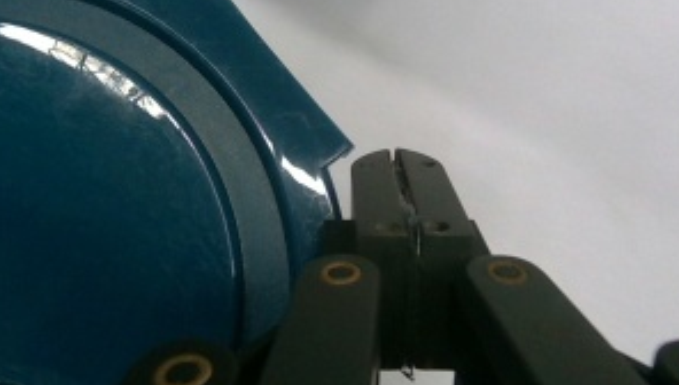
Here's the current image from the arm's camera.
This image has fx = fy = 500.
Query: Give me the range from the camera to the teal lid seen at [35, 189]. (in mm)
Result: 103 millimetres
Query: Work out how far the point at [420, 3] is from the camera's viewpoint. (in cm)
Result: 18.4 centimetres
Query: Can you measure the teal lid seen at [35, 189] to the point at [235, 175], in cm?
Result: 4.0 centimetres
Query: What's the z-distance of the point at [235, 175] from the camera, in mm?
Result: 108 millimetres
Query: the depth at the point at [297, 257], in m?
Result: 0.110 metres
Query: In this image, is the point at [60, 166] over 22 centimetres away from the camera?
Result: no
